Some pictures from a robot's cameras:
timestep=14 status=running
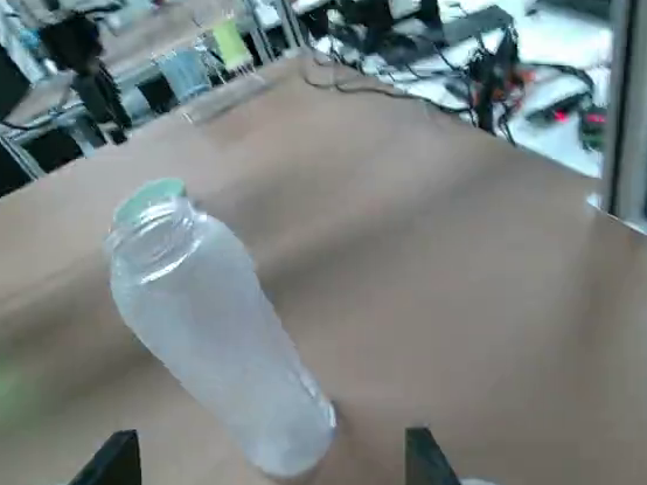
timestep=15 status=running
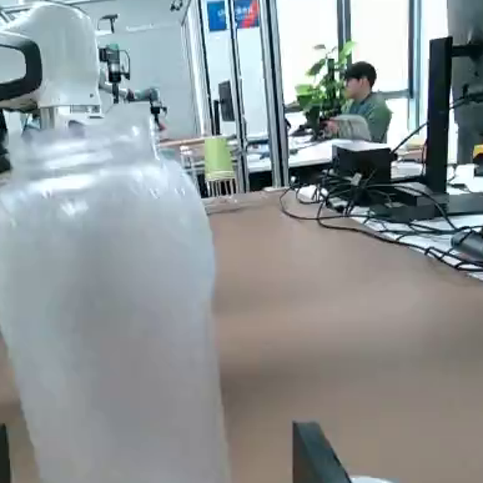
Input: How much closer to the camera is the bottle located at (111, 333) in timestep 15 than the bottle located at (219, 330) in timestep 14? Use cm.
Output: 11.1 cm
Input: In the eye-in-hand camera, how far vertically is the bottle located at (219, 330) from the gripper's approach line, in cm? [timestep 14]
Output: 0.7 cm up
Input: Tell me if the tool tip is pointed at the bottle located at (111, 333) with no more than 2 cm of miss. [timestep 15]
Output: No
